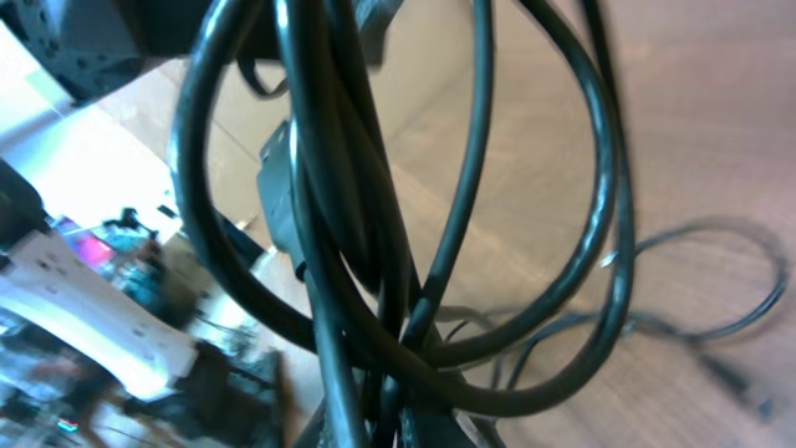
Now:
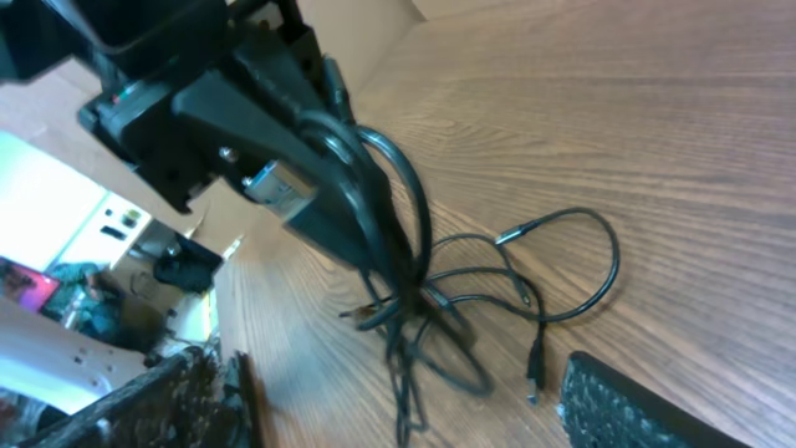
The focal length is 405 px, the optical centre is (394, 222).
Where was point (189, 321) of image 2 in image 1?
[222, 307]
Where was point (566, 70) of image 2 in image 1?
[643, 121]
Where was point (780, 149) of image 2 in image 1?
out of view
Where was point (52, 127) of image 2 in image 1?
[141, 112]
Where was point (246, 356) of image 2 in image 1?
[282, 354]
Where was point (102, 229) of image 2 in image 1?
[159, 207]
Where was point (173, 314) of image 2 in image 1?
[207, 296]
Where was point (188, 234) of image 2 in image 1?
[240, 225]
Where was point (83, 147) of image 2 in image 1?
[163, 132]
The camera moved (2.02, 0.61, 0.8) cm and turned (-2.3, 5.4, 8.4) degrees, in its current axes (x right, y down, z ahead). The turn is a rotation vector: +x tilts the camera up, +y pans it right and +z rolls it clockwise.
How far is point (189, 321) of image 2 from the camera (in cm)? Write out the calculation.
Same point in image 1: (222, 307)
Lens distortion: small
Corrected for the turn = (222, 307) rotated by (2.3, -5.4, -8.4) degrees = (191, 321)
Shift in x = 191 - 189 = 2 px, too small to triangulate
Depth ≈ 313.5 cm
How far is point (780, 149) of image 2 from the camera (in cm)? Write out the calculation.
Same point in image 1: out of view, so can't triangulate
Depth ≈ 28.0 cm
